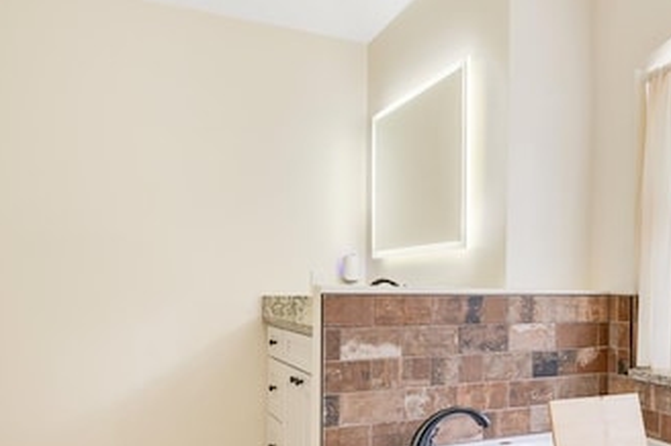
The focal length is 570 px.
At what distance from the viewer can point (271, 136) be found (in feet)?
10.6

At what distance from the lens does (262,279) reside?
314cm

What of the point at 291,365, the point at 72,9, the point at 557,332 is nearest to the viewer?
the point at 557,332

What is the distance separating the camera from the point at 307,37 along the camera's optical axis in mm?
3372

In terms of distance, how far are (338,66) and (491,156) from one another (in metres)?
1.40

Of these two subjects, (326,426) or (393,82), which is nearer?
(326,426)

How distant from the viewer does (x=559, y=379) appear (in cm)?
205

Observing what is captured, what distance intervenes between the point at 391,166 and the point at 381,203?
8.6 inches

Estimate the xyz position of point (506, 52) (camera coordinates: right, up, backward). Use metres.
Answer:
(0.68, 0.66, -2.28)

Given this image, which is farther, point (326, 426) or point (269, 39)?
point (269, 39)

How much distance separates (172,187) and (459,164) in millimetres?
1468

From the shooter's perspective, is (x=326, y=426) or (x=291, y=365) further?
(x=291, y=365)

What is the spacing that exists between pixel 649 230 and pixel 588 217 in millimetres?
352

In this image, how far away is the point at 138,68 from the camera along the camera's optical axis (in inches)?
121

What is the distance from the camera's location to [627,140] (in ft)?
7.19

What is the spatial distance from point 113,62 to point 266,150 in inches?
32.2

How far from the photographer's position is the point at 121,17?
10.1ft

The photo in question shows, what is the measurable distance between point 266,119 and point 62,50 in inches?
38.4

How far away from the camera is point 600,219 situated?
227 centimetres

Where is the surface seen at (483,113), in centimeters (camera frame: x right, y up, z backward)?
(63, 45, -238)

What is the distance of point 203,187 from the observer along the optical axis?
3.09 m

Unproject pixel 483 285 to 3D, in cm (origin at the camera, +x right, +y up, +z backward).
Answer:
(62, -26, -229)

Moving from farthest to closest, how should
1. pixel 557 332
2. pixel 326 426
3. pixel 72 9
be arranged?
pixel 72 9 > pixel 557 332 > pixel 326 426
